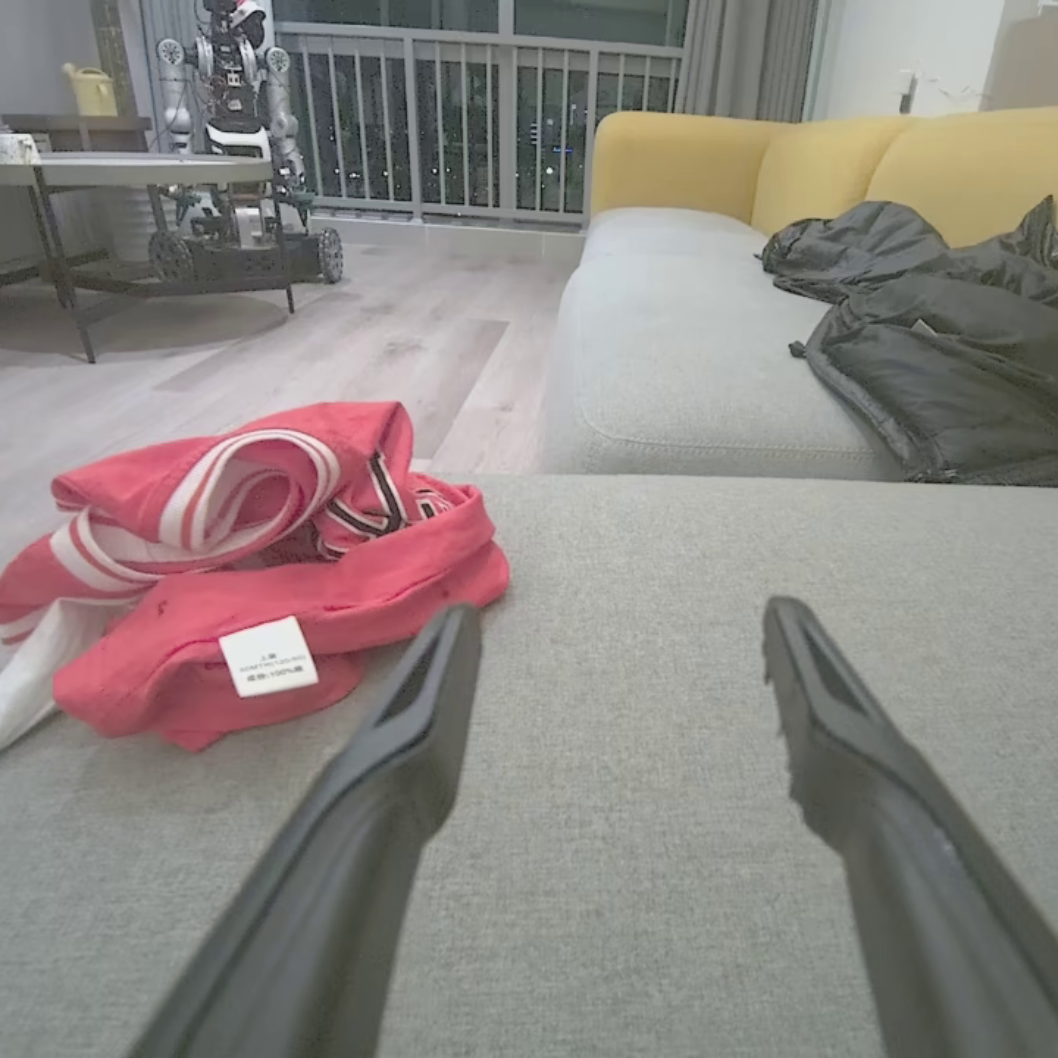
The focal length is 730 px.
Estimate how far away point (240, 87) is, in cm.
238.2
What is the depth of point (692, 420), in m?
0.691
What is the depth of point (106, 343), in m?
1.934
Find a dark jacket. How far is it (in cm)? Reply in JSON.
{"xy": [966, 350], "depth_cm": 68.0}
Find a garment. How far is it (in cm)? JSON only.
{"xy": [268, 523], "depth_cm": 29.0}
